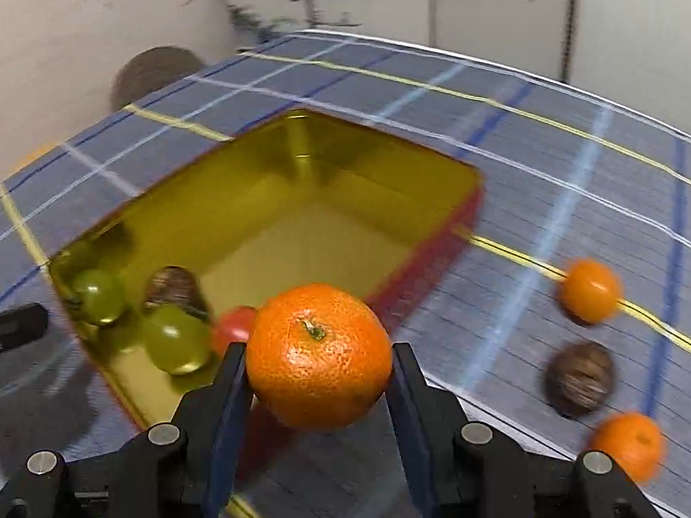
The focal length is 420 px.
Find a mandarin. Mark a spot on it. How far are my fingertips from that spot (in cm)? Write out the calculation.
Where the fingertips would meet: at (320, 362), depth ≈ 12.9 cm
Mandarin: at (318, 354), depth ≈ 9.9 cm
Forward = object depth − fingertip depth = 9.9 − 12.9 = -3.0 cm
Right of the fingertips ≈ -0.1 cm
Down from the fingertips ≈ -1.1 cm
Distance = √(forward² + right² + down²) = √((-3.0)² + (-0.1)² + (-1.1)²) = 3.2 cm
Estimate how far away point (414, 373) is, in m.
0.099
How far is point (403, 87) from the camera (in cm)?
46.2
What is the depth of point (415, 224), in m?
0.284
